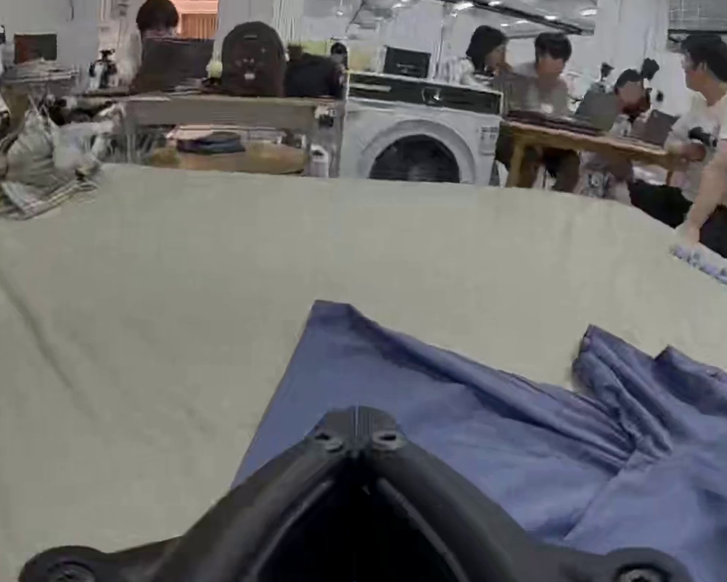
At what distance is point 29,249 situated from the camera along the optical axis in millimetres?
483

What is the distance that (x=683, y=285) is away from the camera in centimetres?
64.5

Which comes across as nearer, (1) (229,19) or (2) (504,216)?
(2) (504,216)

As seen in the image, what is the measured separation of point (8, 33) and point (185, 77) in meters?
4.399

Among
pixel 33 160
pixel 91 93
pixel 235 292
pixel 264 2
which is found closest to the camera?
pixel 235 292

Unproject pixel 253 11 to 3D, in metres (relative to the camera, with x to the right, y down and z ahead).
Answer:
(-1.613, -4.043, 4.940)

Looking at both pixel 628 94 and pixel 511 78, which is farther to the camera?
pixel 628 94

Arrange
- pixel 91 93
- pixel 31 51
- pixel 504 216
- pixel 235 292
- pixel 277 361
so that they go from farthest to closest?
pixel 31 51, pixel 91 93, pixel 504 216, pixel 235 292, pixel 277 361

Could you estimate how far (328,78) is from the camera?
4.489ft

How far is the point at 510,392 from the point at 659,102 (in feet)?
14.863

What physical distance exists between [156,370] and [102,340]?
0.078 metres

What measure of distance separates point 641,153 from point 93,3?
21.026 feet

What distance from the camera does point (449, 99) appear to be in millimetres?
1337

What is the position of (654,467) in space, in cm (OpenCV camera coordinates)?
(25.5, 16.6, 29.2)

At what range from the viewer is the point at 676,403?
35.4cm

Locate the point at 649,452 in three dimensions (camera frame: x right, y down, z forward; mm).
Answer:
(261, 158, 309)

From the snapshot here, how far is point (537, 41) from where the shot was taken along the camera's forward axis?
2.003 meters

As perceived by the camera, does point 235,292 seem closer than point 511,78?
Yes

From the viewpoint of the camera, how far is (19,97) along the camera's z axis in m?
2.871

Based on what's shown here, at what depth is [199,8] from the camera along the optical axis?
479.5 cm

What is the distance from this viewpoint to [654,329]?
50.4 centimetres

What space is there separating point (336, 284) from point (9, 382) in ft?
1.309

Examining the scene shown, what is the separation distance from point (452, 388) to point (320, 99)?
4.085ft
